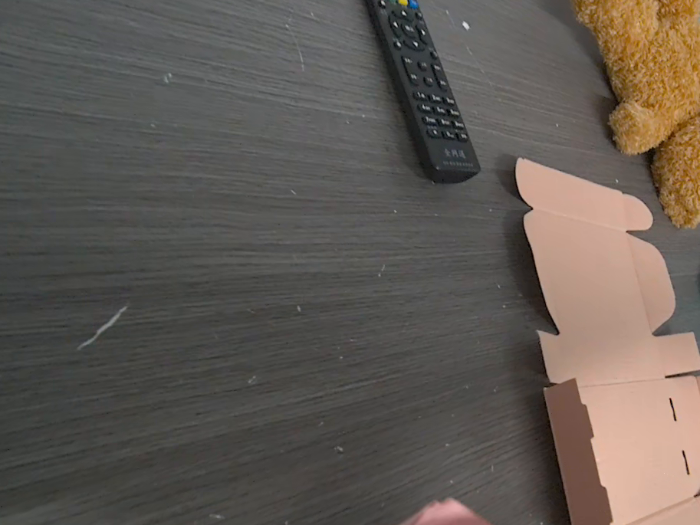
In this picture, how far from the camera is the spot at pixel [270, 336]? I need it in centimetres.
Around 26.6 centimetres.
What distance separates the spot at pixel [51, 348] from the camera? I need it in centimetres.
It's roughly 22.6 centimetres from the lens.
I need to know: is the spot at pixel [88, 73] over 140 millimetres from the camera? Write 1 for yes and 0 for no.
1
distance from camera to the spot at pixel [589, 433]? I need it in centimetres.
I'd say 27.5 centimetres.
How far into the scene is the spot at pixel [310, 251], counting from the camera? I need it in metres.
The spot at pixel [310, 251] sits about 0.295 metres away.
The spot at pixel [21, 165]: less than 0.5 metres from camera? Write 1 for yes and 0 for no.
1
